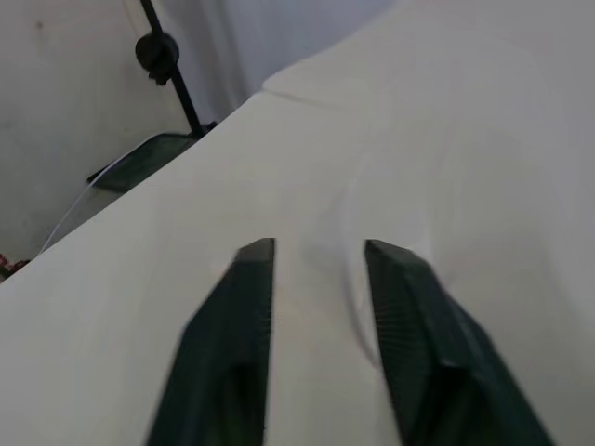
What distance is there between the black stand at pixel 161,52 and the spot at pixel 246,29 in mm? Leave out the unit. 219
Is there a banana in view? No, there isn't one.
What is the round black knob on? The round black knob is on a thin dark pole.
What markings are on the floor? The pale floor has small dark spots on it.
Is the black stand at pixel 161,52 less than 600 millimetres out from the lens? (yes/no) no
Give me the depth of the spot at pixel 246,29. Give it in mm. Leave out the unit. 901
